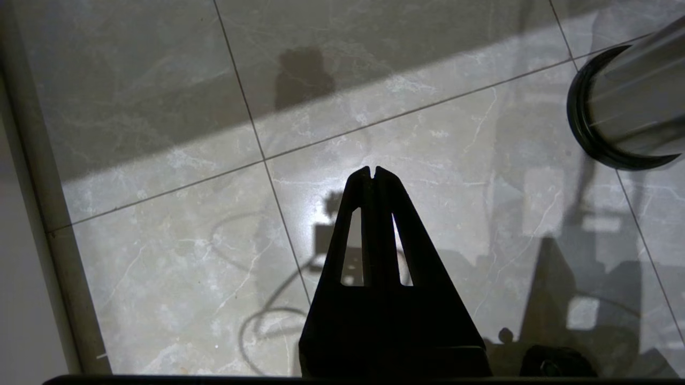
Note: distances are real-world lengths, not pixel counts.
Query: Calculate the distance from pixel <637, 213> to pixel <189, 127>.
Result: Straight line: 0.840 m.
Query: Guess how far pixel <189, 127> is from the lens.
Result: The depth is 0.656 m.
Query: Find the depth of pixel <545, 206>.
Result: Its depth is about 0.636 m.
Query: What's the camera depth reading for pixel <413, 59>?
Result: Its depth is about 0.662 m.
Query: i need the depth for pixel <158, 330>
Result: Roughly 0.630 m from the viewpoint.
Query: Please tell me the depth of pixel <369, 70> as seen from the camera.
Result: Around 0.661 m.
Query: Check whether the distance from the camera to pixel <84, 215> exceeds 0.5 m. Reply YES or NO.
Result: YES.
